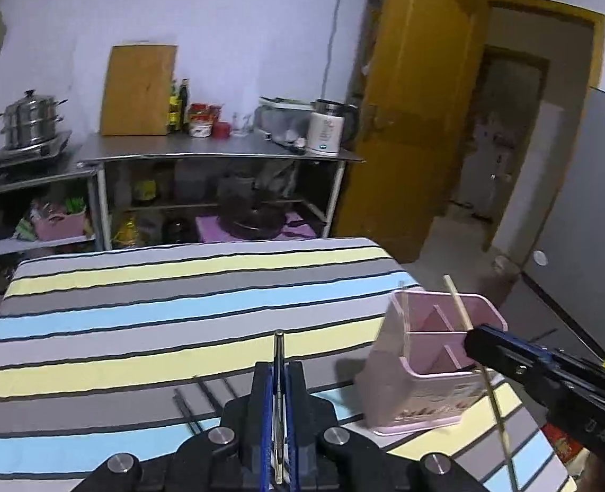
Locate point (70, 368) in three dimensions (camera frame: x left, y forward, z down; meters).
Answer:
(0.285, 0.303, 0.143)

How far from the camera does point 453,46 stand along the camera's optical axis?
1446mm

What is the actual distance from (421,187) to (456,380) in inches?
70.40

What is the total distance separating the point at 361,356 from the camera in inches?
17.06

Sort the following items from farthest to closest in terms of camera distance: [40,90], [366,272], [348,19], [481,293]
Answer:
[481,293]
[348,19]
[40,90]
[366,272]

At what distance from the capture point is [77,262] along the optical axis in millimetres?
483

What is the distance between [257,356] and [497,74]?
3.805m

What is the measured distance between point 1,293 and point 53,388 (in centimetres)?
124.1

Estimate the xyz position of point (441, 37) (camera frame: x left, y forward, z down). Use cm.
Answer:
(-76.2, 138.5, -114.8)

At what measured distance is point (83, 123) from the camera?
1.198 m

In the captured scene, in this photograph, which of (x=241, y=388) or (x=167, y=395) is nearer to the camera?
(x=167, y=395)

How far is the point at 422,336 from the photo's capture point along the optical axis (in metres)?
0.315

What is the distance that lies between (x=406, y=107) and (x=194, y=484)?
177.3 cm

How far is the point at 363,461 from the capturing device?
6.4 centimetres

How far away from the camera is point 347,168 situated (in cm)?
160.7

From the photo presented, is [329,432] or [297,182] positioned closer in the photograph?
[329,432]

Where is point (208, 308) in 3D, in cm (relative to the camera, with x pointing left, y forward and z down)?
(13.8, 45.7, 9.1)

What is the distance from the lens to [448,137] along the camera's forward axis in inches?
70.97

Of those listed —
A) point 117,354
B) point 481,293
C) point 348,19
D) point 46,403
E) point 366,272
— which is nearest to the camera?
point 46,403

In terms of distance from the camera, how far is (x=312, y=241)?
2.319ft

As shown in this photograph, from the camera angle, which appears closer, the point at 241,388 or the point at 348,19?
the point at 241,388

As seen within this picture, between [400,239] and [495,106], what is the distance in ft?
8.295

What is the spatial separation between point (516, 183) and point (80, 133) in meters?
3.290
